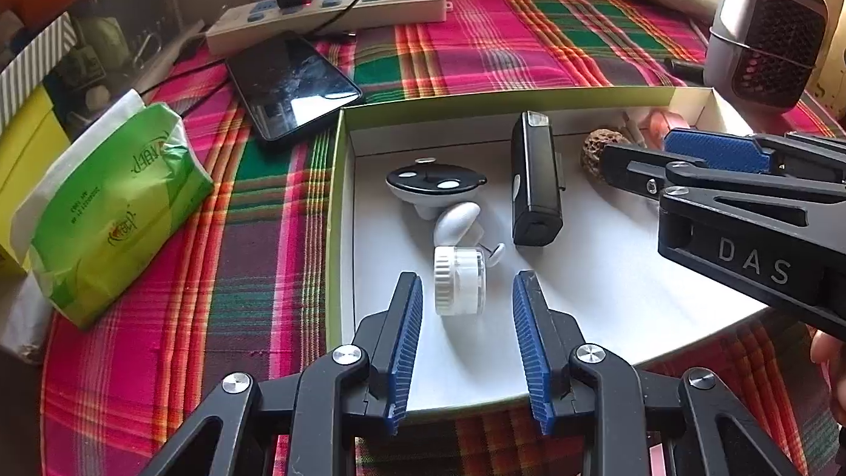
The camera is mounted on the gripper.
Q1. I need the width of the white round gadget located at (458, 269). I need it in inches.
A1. 0.8 inches

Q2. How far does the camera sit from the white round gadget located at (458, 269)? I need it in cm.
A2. 13.6 centimetres

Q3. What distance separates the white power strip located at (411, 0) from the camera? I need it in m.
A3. 0.317 metres

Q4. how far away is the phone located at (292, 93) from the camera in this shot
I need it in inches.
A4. 9.4 inches

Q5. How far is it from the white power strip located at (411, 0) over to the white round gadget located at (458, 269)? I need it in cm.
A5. 27.8 centimetres

